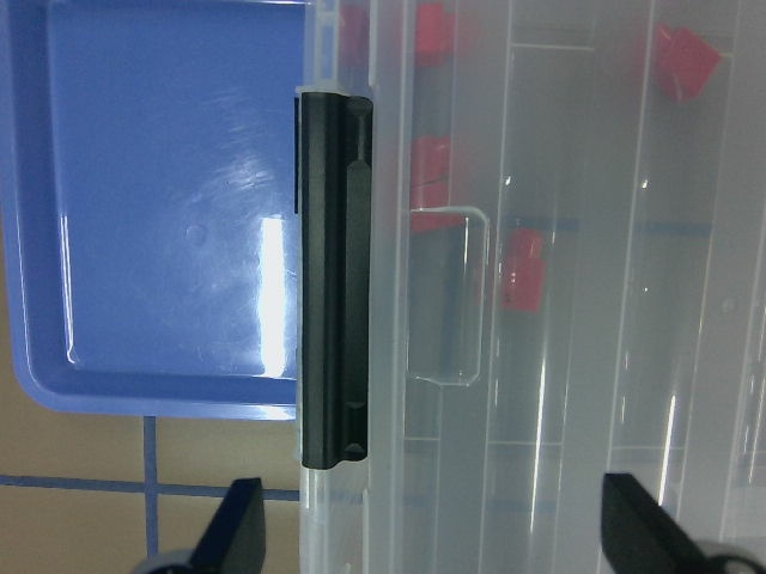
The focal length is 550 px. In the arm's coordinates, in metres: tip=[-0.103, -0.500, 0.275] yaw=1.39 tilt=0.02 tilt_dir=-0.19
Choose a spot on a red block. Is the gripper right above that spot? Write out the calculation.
Red block: pixel (687, 60)
Going straight down, the gripper lands at: (405, 317)
Offset right in the picture ~ 0.198 m
Offset up in the picture ~ 0.180 m
Picture right, in the arm's axes = (cos(yaw), sin(yaw)) = (cos(1.39), sin(1.39)) = (0.180, 0.984)
Picture up, in the arm's axes = (-sin(yaw), cos(yaw)) = (-0.984, 0.180)
Move = offset right * picture right + offset up * picture up = 0.198 * (0.180, 0.984) + 0.180 * (-0.984, 0.180) = (-0.141, 0.227) m
Target = tip + move = (-0.103, -0.500) + (-0.141, 0.227) = (-0.244, -0.273) m
Distance to move = sqrt((-0.141)**2 + 0.227**2) = 0.267 m
Lined up (within 0.02 m)? 0.267 >= 0.02, so no
